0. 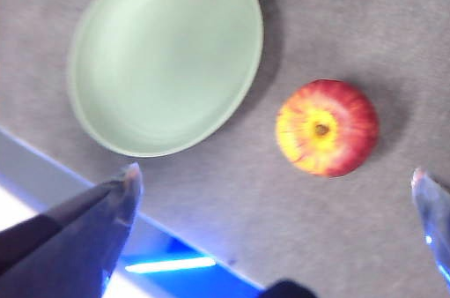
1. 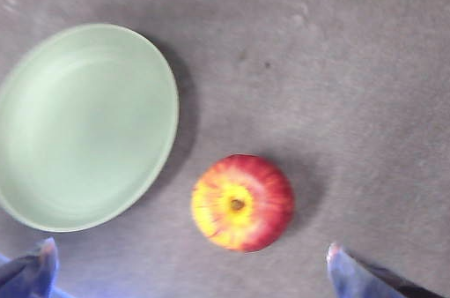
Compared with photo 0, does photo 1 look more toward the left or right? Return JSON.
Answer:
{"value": "right"}
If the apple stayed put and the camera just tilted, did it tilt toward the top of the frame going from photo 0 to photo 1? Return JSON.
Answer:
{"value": "yes"}
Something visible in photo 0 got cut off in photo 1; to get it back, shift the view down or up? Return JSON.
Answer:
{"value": "down"}
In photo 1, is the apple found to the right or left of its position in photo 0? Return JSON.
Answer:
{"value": "left"}
